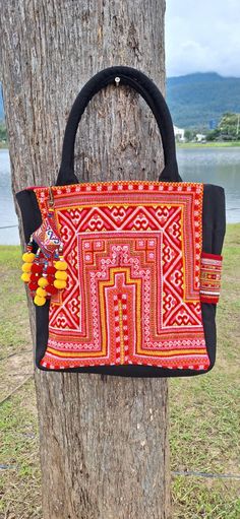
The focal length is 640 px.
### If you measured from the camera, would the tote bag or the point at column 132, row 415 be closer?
tote bag

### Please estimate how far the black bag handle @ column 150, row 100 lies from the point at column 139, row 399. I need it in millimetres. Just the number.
618

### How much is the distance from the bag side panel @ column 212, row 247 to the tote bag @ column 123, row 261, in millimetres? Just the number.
168

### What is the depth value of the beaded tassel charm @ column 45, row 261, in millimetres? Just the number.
1162

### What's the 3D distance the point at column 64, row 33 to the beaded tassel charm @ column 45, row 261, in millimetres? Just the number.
407

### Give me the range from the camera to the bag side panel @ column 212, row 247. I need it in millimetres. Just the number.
1174

